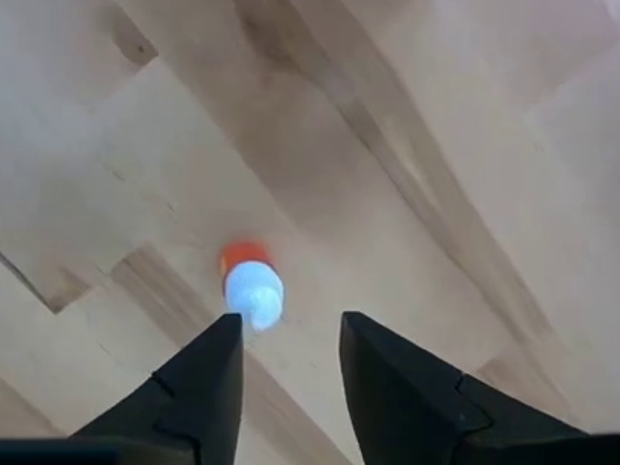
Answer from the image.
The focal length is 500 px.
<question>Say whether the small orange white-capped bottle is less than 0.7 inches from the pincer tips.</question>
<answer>No</answer>
